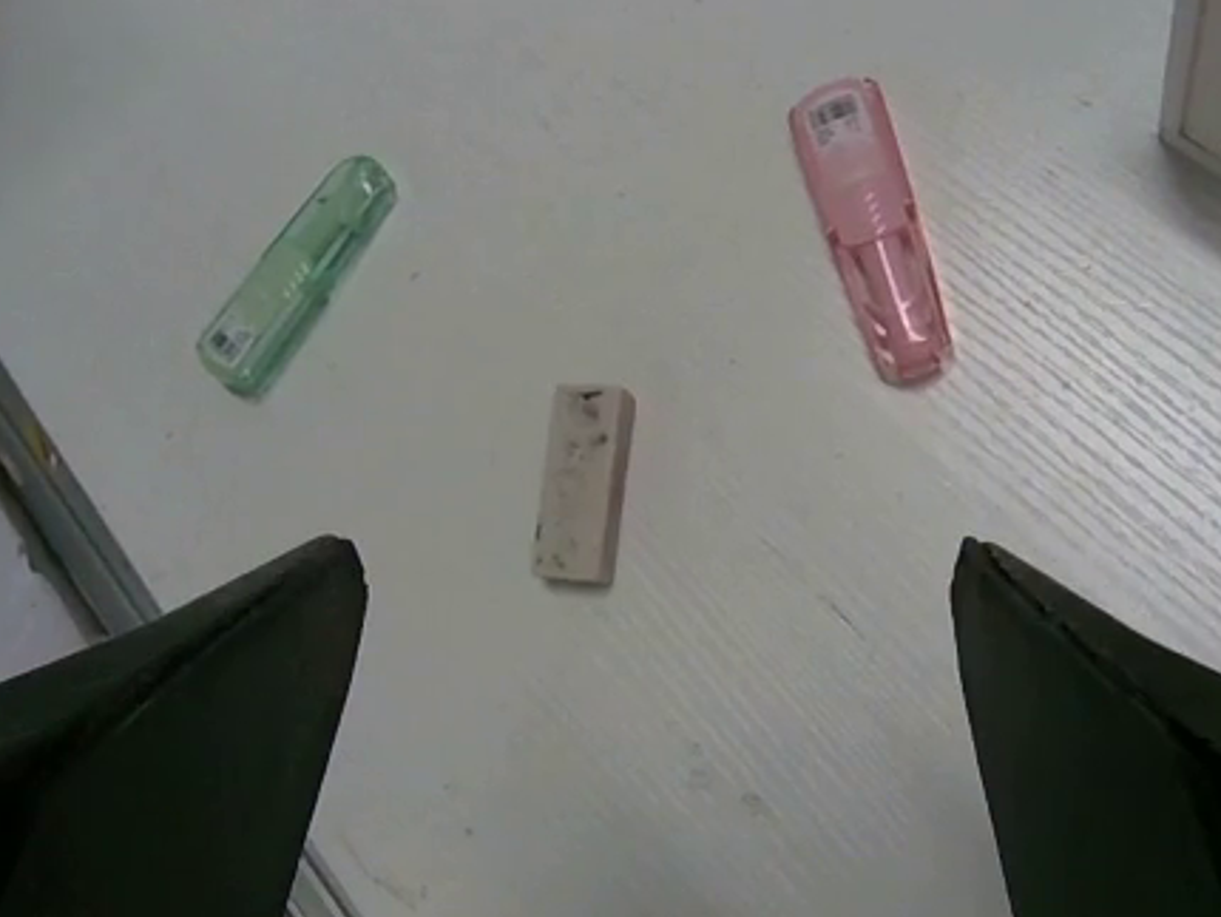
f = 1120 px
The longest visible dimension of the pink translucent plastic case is 8.6 cm.
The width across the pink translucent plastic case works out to 2.4 cm.
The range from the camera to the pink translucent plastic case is 29.7 cm.
